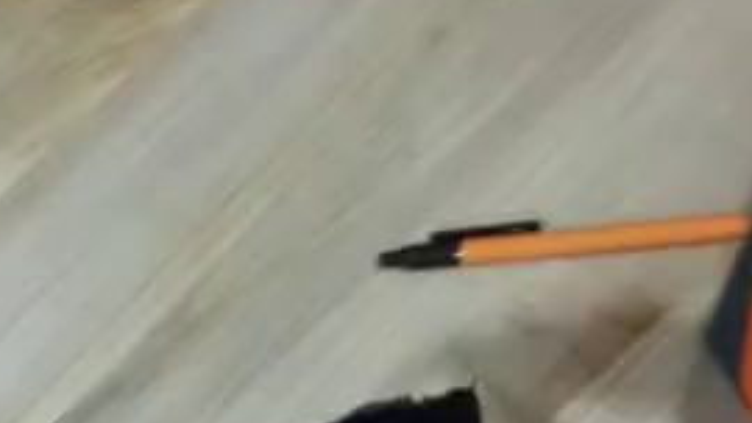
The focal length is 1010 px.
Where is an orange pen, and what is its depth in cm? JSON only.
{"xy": [575, 243], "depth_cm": 38.6}
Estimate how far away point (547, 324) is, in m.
0.392
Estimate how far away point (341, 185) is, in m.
0.410
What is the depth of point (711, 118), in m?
0.388
